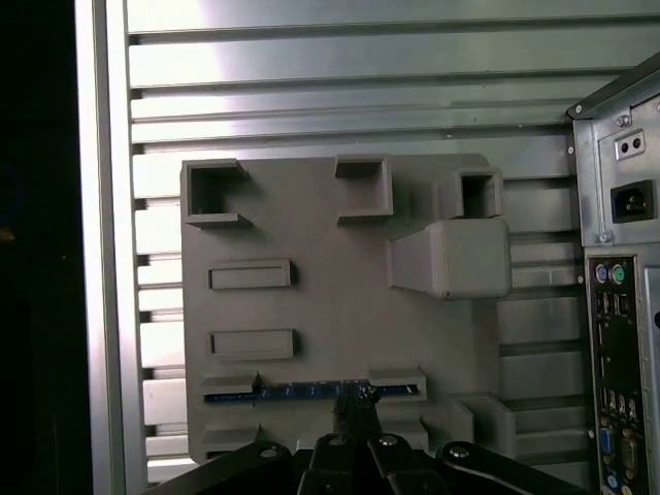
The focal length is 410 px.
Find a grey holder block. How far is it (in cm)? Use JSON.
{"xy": [459, 258], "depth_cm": 14.6}
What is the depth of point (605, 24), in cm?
30.1
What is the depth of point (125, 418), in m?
0.282
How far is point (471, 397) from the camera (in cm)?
28.0
